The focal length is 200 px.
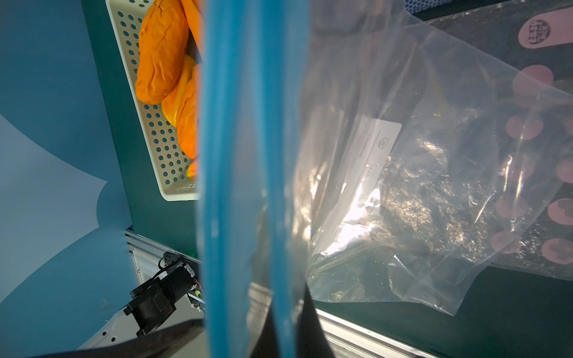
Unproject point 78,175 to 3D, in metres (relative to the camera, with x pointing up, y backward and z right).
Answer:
(-0.022, -0.545, -0.568)

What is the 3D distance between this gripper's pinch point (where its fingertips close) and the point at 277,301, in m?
0.02

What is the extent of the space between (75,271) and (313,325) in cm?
81.3

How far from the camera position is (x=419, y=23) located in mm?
214

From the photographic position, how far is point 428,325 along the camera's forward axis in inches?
11.28

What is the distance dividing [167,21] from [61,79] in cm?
44.2

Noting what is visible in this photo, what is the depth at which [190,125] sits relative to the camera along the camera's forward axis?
340 mm

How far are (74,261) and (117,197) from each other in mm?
182

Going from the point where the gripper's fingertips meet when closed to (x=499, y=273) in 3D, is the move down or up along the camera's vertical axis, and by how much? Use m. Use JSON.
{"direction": "down", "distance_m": 0.066}

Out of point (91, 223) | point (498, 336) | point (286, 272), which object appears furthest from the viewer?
point (91, 223)

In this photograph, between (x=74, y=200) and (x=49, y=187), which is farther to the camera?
(x=74, y=200)

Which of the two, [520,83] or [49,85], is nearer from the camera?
[520,83]

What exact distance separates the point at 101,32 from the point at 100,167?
33.2 cm

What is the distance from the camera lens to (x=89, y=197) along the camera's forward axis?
571 millimetres

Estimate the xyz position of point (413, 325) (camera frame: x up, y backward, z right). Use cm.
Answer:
(-21.8, -29.6, 18.7)

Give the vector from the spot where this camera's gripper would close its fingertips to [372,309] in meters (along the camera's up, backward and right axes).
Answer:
(-0.161, -0.225, 0.136)

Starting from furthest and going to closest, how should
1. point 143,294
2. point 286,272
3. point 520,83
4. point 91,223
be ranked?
point 91,223 → point 143,294 → point 520,83 → point 286,272

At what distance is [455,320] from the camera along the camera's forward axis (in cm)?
26.8

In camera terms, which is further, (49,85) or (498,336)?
(49,85)

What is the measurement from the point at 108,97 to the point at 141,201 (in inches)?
10.89

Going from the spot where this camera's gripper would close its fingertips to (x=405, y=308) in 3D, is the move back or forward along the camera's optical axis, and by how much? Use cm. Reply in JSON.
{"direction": "forward", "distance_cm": 20.0}

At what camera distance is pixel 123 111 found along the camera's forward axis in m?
0.52

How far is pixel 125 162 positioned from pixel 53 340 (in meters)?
0.47

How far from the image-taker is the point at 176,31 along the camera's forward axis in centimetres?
29.4

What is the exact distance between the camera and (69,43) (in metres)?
0.50

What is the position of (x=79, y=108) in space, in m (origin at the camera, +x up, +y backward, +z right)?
(0.143, -0.528, -0.548)

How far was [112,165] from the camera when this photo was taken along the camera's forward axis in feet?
1.97
